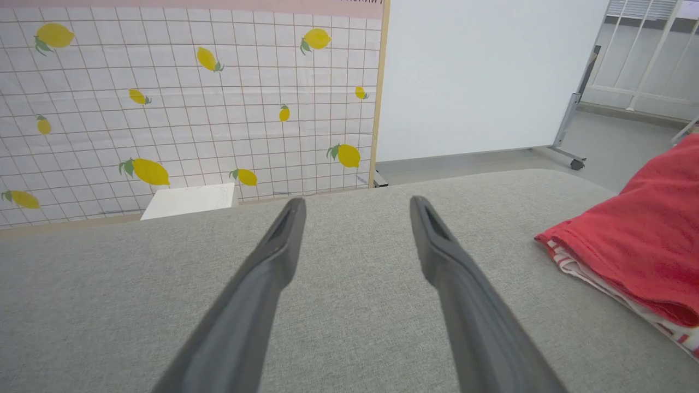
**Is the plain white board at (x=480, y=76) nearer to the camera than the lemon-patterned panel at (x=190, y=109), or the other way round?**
The lemon-patterned panel.

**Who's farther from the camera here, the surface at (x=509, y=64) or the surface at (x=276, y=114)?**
The surface at (x=509, y=64).

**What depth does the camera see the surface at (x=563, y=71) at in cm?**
Roughly 122.6cm.

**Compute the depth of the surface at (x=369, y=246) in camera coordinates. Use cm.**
Roughly 29.1cm.

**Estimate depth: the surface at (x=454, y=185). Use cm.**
Roughly 44.9cm.

